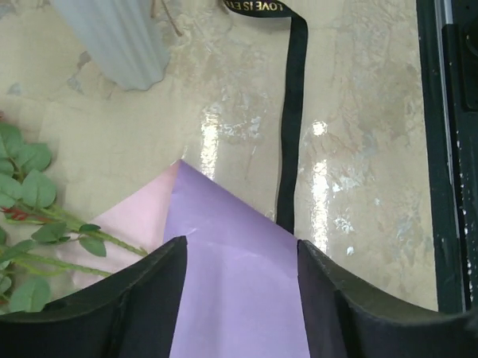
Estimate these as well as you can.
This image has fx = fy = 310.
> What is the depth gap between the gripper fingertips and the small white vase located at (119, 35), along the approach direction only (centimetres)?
22.0 cm
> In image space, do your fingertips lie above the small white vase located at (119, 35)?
No
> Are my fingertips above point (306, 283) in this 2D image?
Yes
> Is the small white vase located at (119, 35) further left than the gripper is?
Yes
